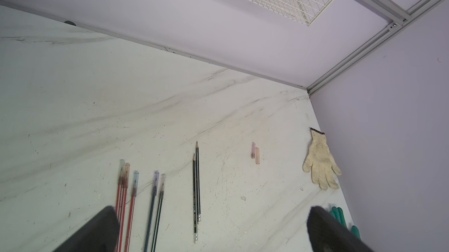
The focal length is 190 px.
Is the fingertip distance to the black pair bare at <197, 185> shorter than 200 millimetres? Return a boolean.

False

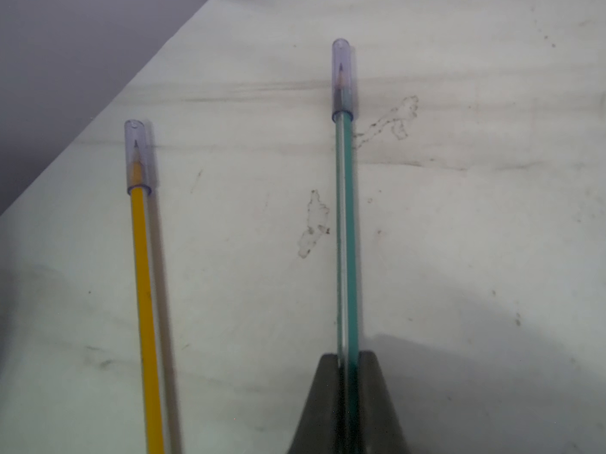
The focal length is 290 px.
Is the fingertip distance to the teal pencil at <346, 243> shorter than 28 millimetres? Return a boolean.

False

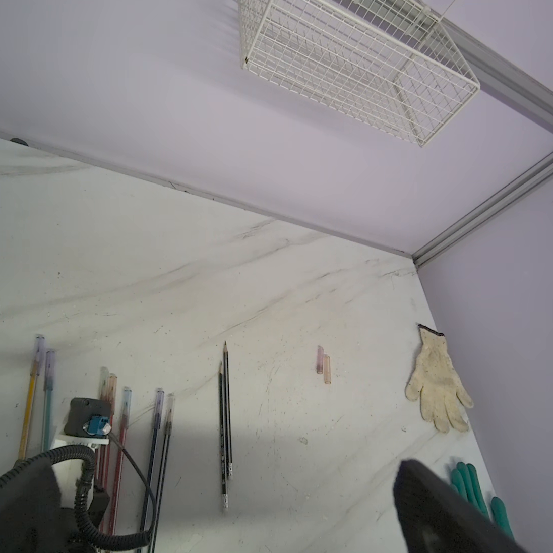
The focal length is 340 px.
Is the fingertip distance to the pencils at <122, 434> shorter than 700 millimetres? Return a boolean.

True

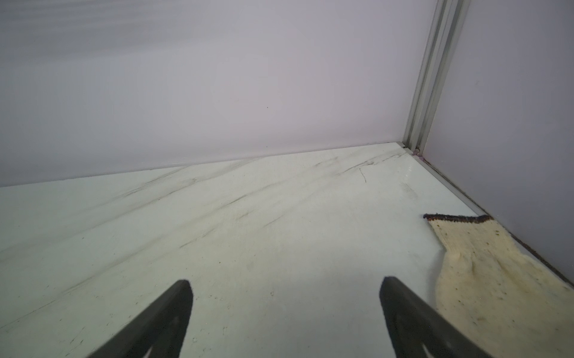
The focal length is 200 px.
Is the fingertip distance to the cream work glove at <484, 278> shorter than 100 millimetres? Return a boolean.

False

